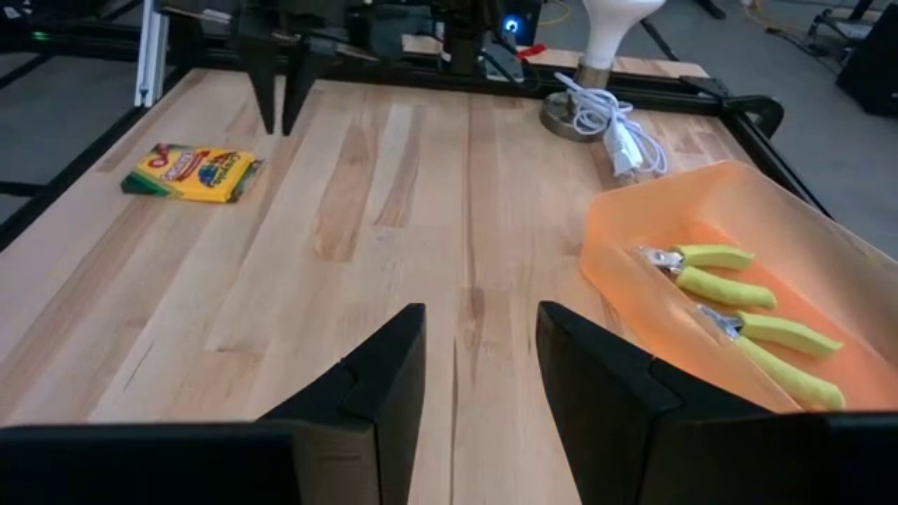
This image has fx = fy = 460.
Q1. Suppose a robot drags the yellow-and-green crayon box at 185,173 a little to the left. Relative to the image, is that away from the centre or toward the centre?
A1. Away from the centre.

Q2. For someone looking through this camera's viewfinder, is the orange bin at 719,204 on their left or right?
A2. Right.

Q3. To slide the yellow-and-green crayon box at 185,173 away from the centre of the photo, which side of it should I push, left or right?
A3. Right.

